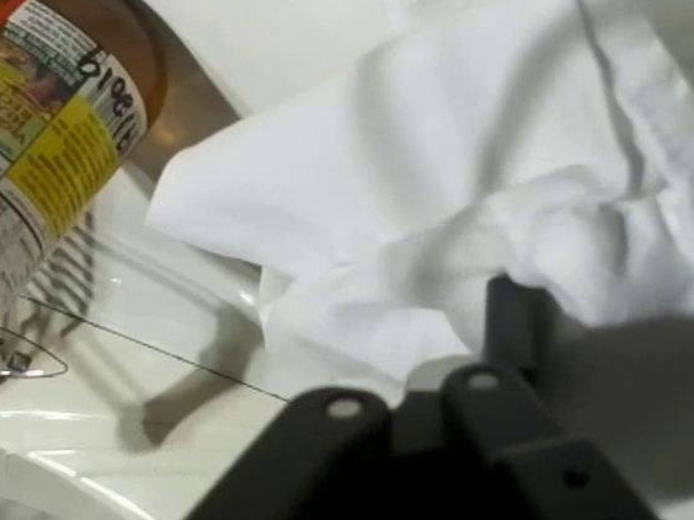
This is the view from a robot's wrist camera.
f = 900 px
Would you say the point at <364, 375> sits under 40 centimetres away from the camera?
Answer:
Yes
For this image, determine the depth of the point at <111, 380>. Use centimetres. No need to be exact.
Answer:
Approximately 50 centimetres
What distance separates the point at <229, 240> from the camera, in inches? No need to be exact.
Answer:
Approximately 8 inches
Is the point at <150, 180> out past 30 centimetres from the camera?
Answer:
Yes
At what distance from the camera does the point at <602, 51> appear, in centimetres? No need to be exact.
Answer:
Approximately 15 centimetres
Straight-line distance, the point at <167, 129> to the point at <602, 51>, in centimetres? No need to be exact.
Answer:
Approximately 22 centimetres
